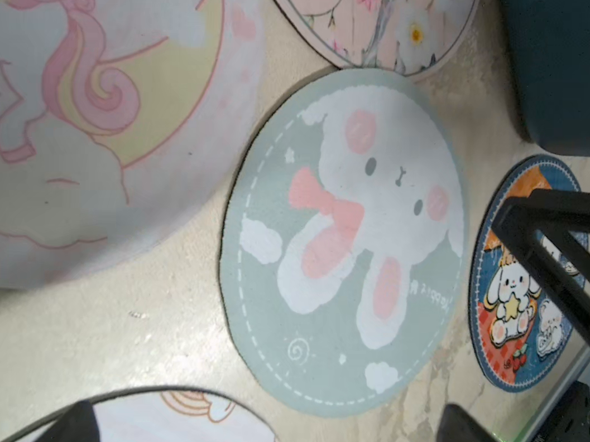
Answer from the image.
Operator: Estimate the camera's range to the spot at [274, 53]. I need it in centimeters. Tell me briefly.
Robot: 16.8 centimetres from the camera.
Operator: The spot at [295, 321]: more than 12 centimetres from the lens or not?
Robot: Yes.
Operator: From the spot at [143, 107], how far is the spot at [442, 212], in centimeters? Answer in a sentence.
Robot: I get 18.5 centimetres.
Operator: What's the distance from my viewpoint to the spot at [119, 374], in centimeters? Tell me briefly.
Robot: Depth: 14.4 centimetres.
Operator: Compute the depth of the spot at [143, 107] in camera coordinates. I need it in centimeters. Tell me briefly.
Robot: About 13.8 centimetres from the camera.
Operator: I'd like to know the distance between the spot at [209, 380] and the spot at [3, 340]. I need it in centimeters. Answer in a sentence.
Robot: It comes to 7.9 centimetres.
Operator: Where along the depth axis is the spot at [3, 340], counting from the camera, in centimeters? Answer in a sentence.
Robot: It's 12.2 centimetres away.
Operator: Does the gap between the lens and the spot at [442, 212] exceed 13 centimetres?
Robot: Yes.
